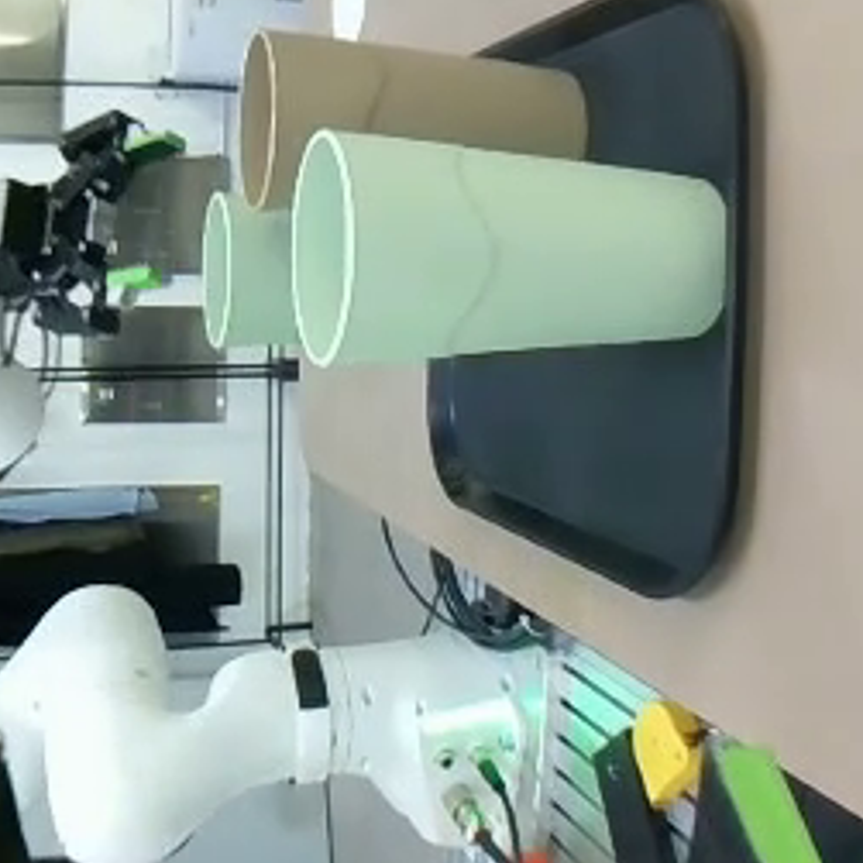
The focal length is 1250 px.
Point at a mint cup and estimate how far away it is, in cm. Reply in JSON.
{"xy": [438, 252], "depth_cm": 42.4}
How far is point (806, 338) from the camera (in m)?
0.42
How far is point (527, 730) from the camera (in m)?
0.97
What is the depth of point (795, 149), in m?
0.43
